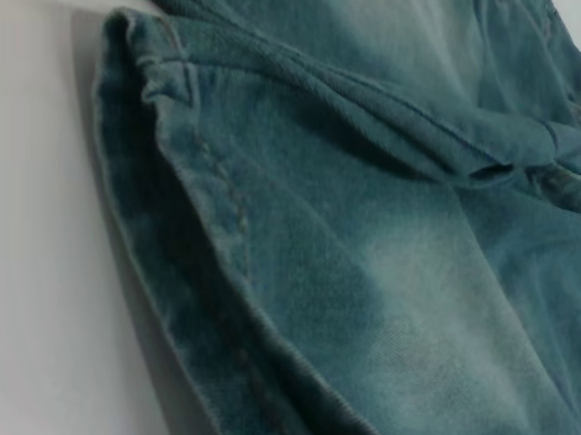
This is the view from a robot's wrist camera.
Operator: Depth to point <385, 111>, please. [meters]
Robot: ~0.237 m
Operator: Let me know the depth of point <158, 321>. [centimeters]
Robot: ~17.3 cm
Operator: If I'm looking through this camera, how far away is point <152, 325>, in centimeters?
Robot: ~17.1 cm
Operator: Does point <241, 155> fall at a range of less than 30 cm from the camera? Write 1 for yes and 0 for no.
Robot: 1
